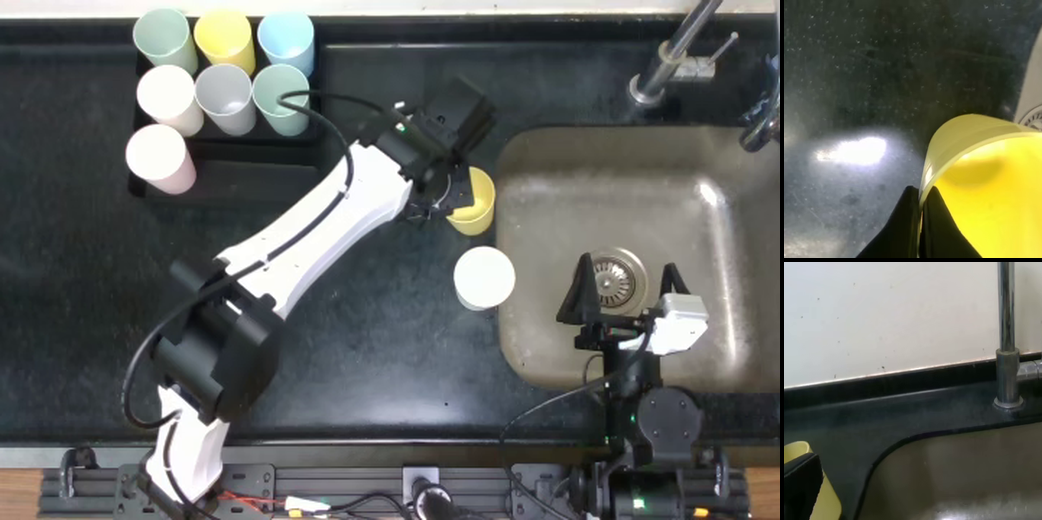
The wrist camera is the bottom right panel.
Question: Am I to the right of the faucet at x=1005, y=330, meaning I should slide left?
Options: No | Yes
Answer: No

Question: what depth is the faucet at x=1005, y=330 at
Options: 0.18 metres | 0.38 metres | 0.79 metres | 1.65 metres
Answer: 0.38 metres

